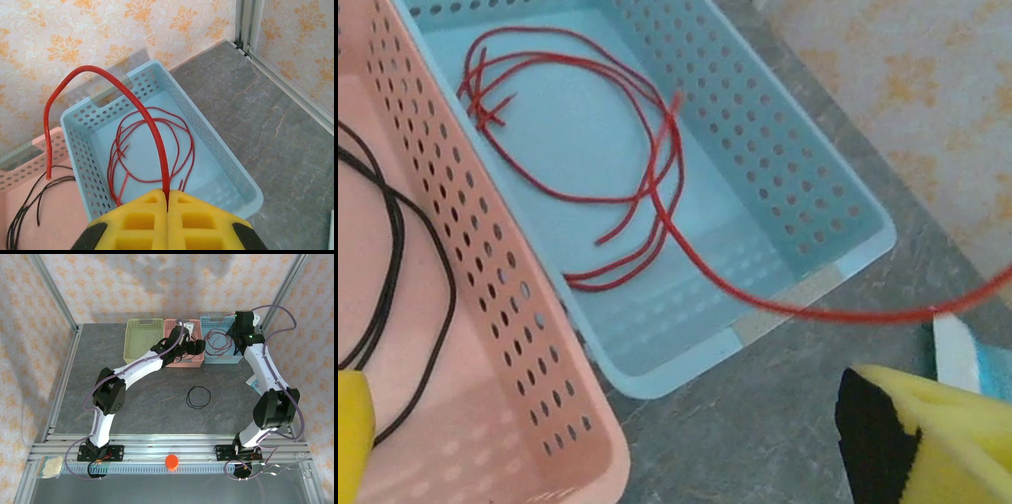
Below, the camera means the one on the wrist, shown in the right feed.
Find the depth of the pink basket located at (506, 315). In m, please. about 0.266 m
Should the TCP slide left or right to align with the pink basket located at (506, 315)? left
